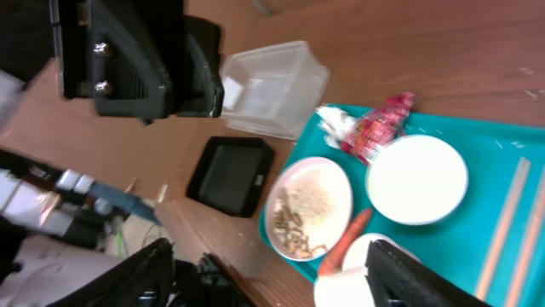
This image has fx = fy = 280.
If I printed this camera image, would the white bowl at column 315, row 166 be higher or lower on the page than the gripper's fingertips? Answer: higher
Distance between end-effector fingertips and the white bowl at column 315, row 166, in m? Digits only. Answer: 0.436
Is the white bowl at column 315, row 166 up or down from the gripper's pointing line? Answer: down
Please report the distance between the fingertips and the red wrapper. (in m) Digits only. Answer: 0.408
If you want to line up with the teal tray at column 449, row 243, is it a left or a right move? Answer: right
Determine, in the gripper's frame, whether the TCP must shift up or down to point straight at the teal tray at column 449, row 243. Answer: down
